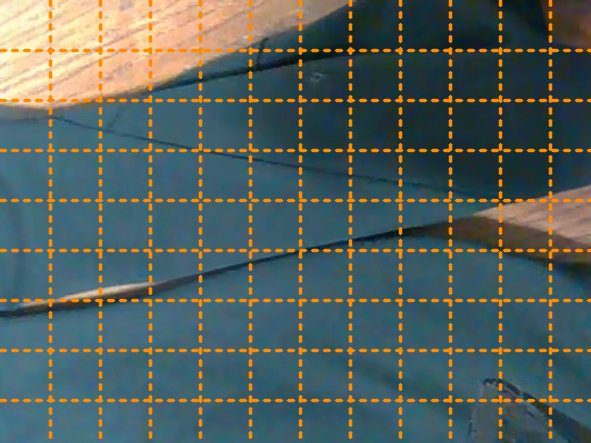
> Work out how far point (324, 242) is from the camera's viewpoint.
21.1 cm
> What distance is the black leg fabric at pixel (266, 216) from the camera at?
21.8 cm
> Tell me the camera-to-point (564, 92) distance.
18.1 cm
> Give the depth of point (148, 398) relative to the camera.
22.4 cm
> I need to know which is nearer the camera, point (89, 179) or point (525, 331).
point (525, 331)
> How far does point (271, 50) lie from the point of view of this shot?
21.7 cm
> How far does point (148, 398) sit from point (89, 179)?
10.5 cm
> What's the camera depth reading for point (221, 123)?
21.3 cm
